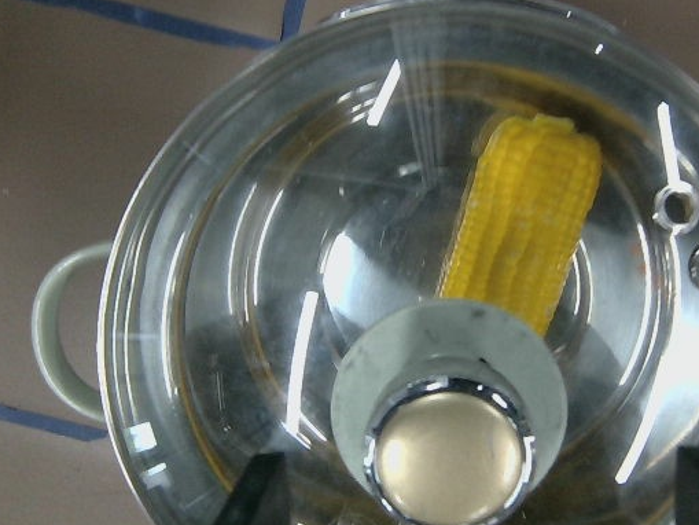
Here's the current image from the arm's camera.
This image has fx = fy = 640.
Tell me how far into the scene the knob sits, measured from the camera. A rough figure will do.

16 centimeters

